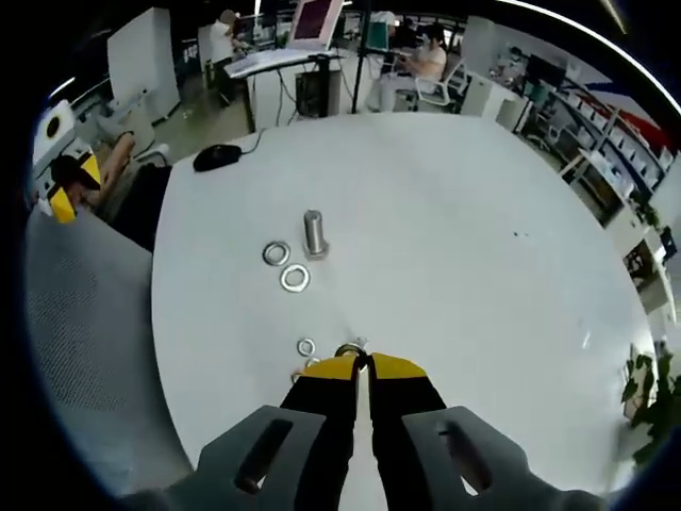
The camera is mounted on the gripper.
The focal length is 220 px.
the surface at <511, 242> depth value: 324 mm.
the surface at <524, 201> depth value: 400 mm.
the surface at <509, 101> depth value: 2269 mm.
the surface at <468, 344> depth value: 228 mm.
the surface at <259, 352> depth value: 206 mm.
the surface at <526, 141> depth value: 2778 mm.
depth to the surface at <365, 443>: 164 mm.
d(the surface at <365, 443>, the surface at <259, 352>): 144 mm.
